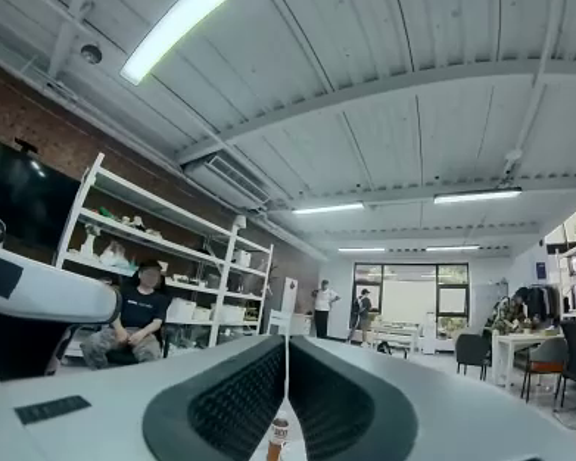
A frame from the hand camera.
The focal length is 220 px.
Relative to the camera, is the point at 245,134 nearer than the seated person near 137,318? No
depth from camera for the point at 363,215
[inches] I'd say 174.0 inches.
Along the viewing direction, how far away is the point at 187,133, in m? About 2.730 meters.
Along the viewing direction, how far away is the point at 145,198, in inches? About 89.0 inches.
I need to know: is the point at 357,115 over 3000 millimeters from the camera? No
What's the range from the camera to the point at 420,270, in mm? Around 5019 millimeters.
